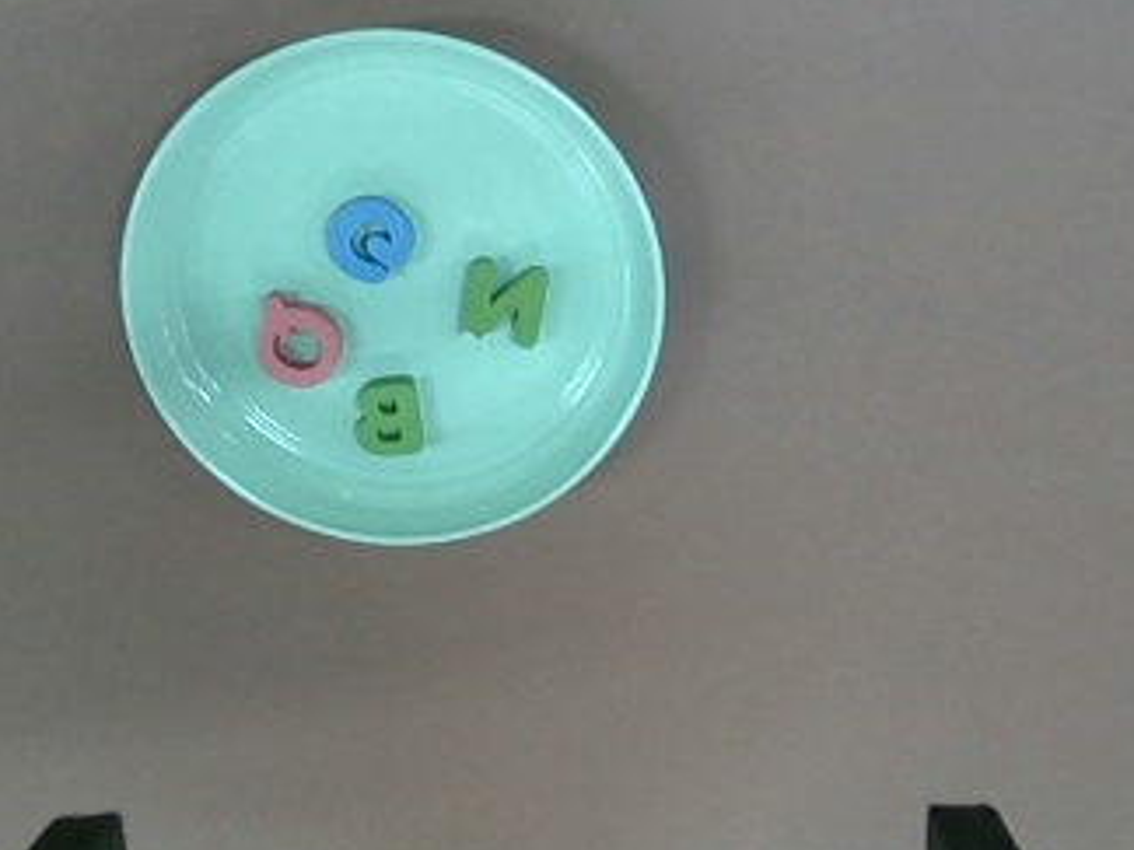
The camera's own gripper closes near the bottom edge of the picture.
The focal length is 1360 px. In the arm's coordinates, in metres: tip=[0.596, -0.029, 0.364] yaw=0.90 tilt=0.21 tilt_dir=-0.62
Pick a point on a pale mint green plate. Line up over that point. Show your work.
Pale mint green plate: pixel (505, 176)
Spot straight below the gripper: (565, 188)
Offset right in the picture ≈ -0.022 m
Offset up in the picture ≈ 0.005 m
Picture right, in the arm's axes = (cos(yaw), sin(yaw)) = (cos(0.90), sin(0.90)) = (0.622, 0.783)
Picture up, in the arm's axes = (-sin(yaw), cos(yaw)) = (-0.783, 0.622)
Move = offset right × picture right + offset up × picture up = -0.022 × (0.622, 0.783) + 0.005 × (-0.783, 0.622) = (-0.018, -0.014) m
Target = tip + move = (0.596, -0.029) + (-0.018, -0.014) = (0.578, -0.043) m
Distance to move = √((-0.018)² + (-0.014)²) = 0.023 m
Lined up to begin with (within 0.02 m)? 0.023 ≥ 0.02, so no
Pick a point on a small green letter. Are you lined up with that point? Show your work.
Small green letter: pixel (495, 302)
Spot straight below the gripper: (565, 188)
Offset right in the picture ≈ -0.028 m
Offset up in the picture ≈ -0.042 m
Picture right, in the arm's axes = (cos(yaw), sin(yaw)) = (cos(0.90), sin(0.90)) = (0.622, 0.783)
Picture up, in the arm's axes = (-sin(yaw), cos(yaw)) = (-0.783, 0.622)
Move = offset right × picture right + offset up × picture up = -0.028 × (0.622, 0.783) + (-0.042) × (-0.783, 0.622) = (0.015, -0.048) m
Target = tip + move = (0.596, -0.029) + (0.015, -0.048) = (0.611, -0.077) m
Distance to move = √(0.015² + (-0.048)²) = 0.050 m
Lined up (within 0.02 m)? 0.050 ≥ 0.02, so no
